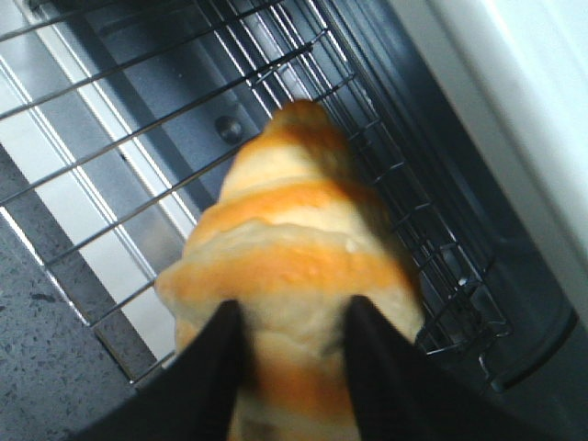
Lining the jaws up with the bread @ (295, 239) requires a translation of 0 centimeters to the left and 2 centimeters up.
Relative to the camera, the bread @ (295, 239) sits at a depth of 12 centimeters.
